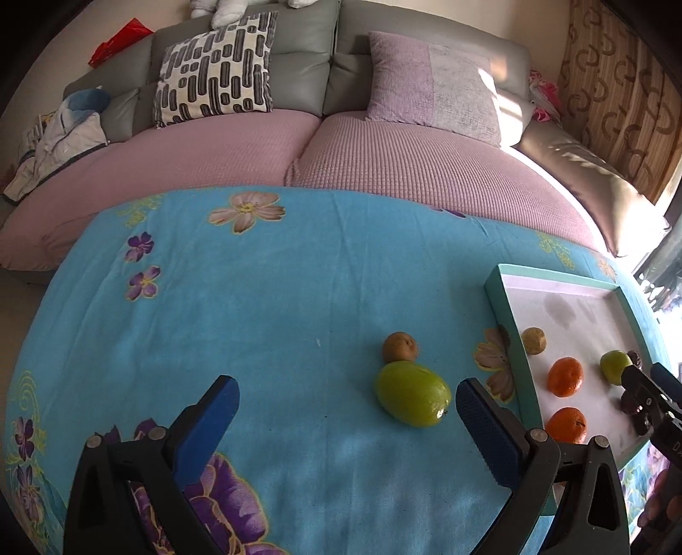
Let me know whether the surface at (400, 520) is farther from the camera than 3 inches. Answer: yes
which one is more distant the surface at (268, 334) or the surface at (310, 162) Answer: the surface at (310, 162)
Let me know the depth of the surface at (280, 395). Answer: 6 inches
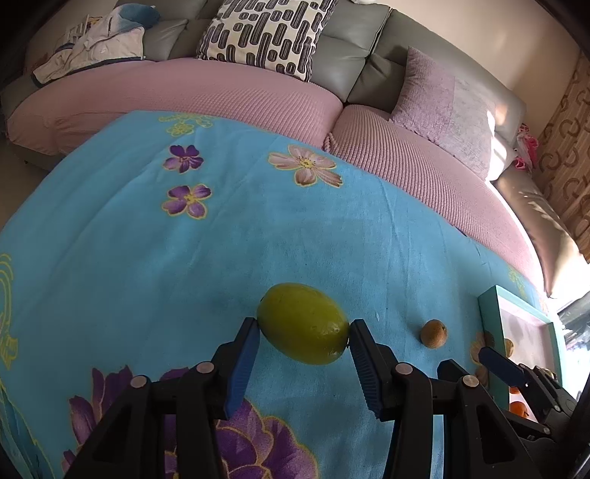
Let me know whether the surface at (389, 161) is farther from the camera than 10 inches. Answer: yes
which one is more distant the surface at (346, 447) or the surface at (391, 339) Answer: the surface at (391, 339)
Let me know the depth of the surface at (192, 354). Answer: 4 inches
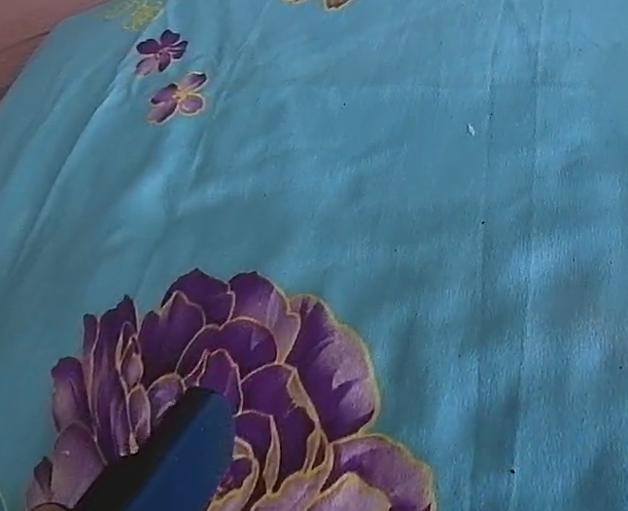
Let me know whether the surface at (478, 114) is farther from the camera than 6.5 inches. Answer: yes
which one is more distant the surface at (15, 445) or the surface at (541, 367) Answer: the surface at (15, 445)
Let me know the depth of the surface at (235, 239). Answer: 11 inches
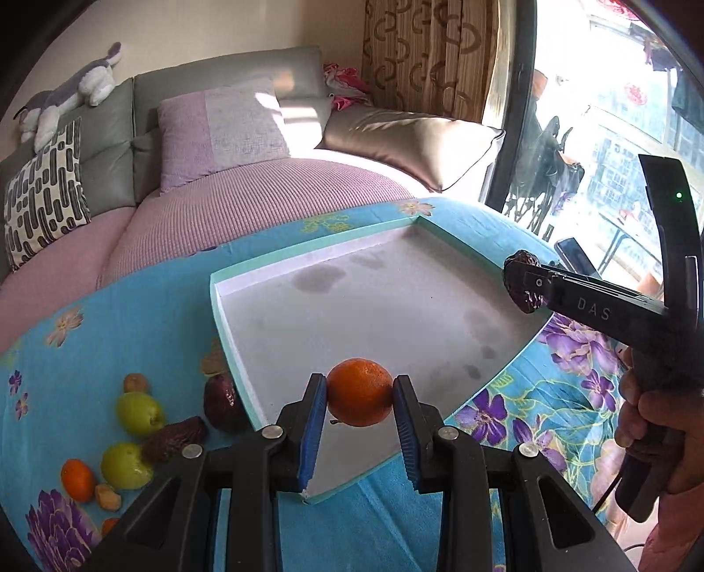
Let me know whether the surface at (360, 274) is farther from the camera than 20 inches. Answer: no
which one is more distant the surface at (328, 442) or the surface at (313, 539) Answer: the surface at (328, 442)
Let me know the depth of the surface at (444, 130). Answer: 22 inches
